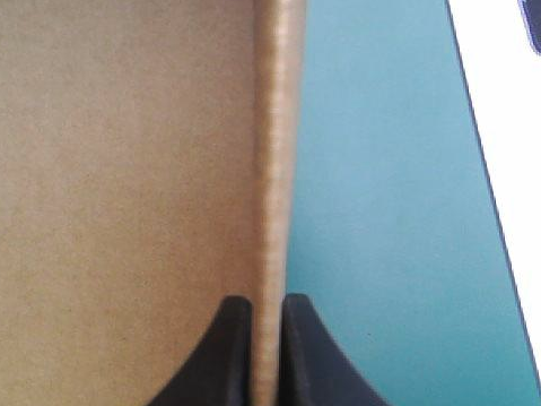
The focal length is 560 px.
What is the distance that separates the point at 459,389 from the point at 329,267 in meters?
0.089

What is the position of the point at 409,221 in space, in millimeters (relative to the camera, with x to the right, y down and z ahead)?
(70, 9, 285)

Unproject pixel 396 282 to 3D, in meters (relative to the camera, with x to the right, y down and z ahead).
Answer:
(0.064, 0.040, 0.284)

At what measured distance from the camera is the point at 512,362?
11.35 inches

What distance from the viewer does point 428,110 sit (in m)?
0.287

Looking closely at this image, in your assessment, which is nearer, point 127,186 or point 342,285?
point 127,186

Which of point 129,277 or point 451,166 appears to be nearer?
point 129,277

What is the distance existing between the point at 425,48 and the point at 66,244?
205 mm

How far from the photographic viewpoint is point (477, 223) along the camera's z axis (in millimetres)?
288

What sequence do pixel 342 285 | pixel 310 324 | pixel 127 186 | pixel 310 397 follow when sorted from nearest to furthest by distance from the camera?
pixel 310 397
pixel 310 324
pixel 127 186
pixel 342 285

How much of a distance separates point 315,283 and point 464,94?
0.124 metres

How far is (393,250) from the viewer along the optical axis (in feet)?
0.934

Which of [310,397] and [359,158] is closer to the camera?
[310,397]

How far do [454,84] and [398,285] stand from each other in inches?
4.21

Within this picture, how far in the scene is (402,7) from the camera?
0.287 m

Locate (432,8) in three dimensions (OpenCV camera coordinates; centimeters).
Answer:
(8.3, -10.0, 28.8)

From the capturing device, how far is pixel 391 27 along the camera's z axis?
28.7 cm

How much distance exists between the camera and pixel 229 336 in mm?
99

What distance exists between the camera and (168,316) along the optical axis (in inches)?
6.98

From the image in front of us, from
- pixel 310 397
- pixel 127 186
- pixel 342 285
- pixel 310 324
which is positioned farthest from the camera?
pixel 342 285

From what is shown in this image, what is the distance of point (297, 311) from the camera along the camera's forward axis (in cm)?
10.9
